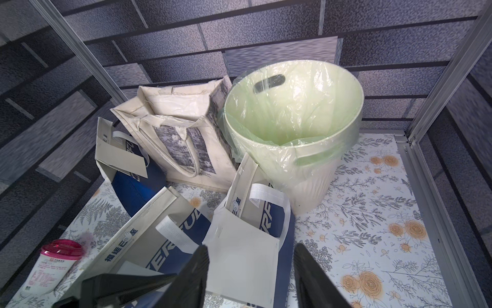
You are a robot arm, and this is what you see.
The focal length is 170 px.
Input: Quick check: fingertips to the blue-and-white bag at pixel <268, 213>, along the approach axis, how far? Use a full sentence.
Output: Projected onto the approach axis, the distance from the fingertips to the blue-and-white bag at pixel <268, 213> comes to 18.1 cm.
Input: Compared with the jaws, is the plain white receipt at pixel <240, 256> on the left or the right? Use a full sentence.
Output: In this image, the plain white receipt at pixel <240, 256> sits on the gripper's left.
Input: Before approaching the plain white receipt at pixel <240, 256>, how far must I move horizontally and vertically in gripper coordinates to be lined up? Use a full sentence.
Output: In the end effector's frame, pointing the fingers straight at the plain white receipt at pixel <240, 256> calls for a shift of 1.3 cm to the left and 13.8 cm down.
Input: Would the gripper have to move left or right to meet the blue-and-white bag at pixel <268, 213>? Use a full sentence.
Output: In the photo, the blue-and-white bag at pixel <268, 213> is found to the right of the gripper.
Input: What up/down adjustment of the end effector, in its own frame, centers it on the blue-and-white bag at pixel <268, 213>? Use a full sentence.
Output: In the gripper's own frame, the vertical correction needed to align with the blue-and-white bag at pixel <268, 213> is 14.7 cm down.
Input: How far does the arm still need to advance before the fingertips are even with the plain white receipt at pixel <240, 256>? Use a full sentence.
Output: The forward distance from the fingertips along the gripper's axis to the plain white receipt at pixel <240, 256> is 9.5 cm.
